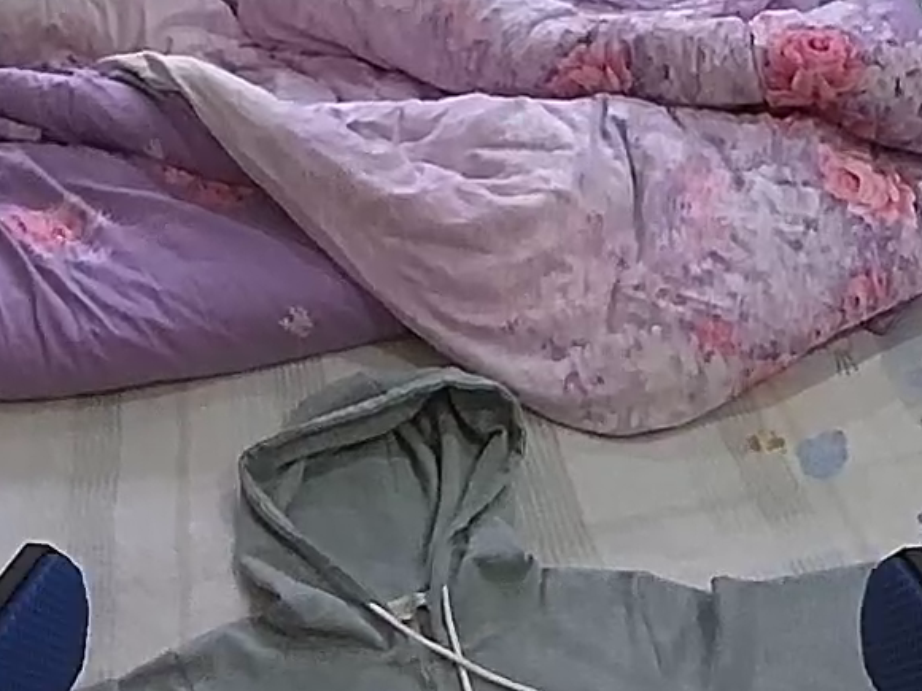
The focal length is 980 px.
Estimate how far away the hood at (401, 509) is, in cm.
69.4
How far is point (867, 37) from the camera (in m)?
0.823
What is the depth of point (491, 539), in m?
0.649
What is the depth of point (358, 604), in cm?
61.5
